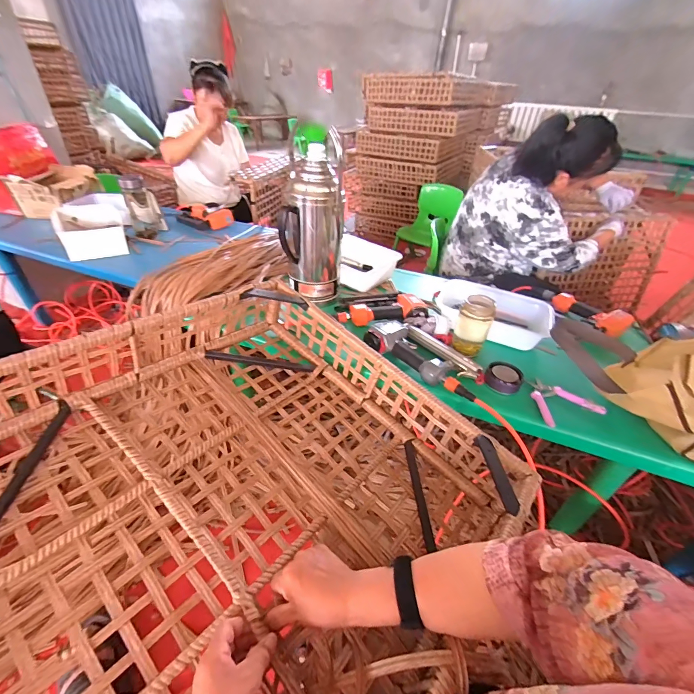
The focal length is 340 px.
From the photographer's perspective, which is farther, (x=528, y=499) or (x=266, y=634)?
(x=528, y=499)

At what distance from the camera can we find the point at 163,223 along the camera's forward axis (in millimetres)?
1323

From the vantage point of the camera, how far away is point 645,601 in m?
0.22

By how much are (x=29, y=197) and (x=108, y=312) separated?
0.60 m

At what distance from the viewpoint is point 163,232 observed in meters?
1.33

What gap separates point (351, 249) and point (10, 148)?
1393 mm

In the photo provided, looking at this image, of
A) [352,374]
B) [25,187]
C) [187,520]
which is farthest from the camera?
[25,187]

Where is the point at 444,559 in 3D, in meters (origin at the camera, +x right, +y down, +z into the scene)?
(0.108, 0.236, 0.381)

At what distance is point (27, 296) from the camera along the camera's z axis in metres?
1.49

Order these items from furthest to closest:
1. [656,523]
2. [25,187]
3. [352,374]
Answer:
[25,187] > [656,523] > [352,374]

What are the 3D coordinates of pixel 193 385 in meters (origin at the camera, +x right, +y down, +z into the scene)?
(-0.295, 0.074, 0.658)

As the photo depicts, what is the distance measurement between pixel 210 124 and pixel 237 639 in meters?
1.91

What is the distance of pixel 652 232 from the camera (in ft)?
6.16

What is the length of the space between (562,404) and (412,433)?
34.7 centimetres

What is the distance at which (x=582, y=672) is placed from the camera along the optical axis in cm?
24.3

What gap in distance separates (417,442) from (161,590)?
458 millimetres

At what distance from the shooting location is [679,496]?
1158 millimetres

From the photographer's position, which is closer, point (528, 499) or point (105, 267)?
point (528, 499)

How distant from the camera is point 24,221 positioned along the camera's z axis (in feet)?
4.57

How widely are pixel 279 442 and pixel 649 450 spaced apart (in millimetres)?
708

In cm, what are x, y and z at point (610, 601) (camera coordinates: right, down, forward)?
(18.7, 18.0, 24.3)

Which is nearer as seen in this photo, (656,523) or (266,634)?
(266,634)

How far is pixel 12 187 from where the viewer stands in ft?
4.21
